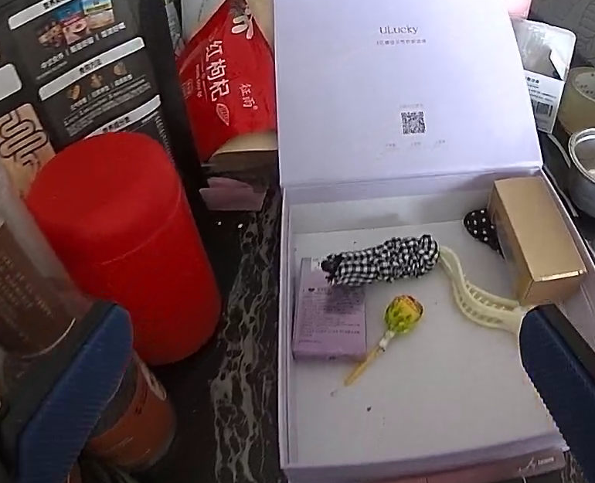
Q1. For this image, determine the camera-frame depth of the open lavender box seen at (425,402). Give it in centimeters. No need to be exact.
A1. The camera is separated from the open lavender box seen at (425,402) by 30 cm.

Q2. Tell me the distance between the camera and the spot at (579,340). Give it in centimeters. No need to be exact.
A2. Seen from the camera, the spot at (579,340) lies at a depth of 9 cm.

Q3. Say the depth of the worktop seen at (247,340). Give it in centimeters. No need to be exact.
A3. The worktop seen at (247,340) lies at roughly 36 cm from the camera.

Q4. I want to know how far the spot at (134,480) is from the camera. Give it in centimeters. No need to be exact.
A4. The picture puts the spot at (134,480) at a depth of 26 cm.

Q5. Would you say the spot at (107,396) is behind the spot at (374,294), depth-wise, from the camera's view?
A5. No

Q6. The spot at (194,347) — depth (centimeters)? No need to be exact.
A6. The distance from the camera to the spot at (194,347) comes out to 34 cm.

